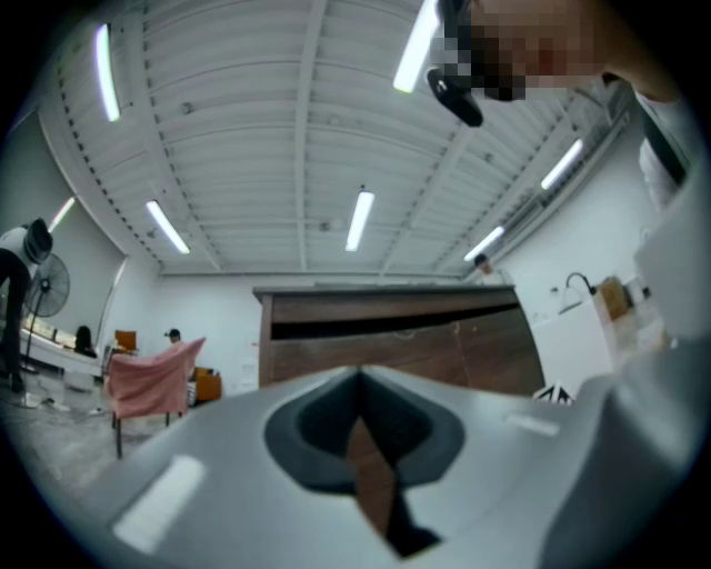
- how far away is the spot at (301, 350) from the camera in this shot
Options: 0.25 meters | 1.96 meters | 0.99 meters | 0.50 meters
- 0.25 meters
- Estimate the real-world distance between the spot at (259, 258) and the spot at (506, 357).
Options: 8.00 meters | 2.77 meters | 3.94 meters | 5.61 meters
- 3.94 meters
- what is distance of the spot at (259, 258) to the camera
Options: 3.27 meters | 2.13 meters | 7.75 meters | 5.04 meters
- 3.27 meters
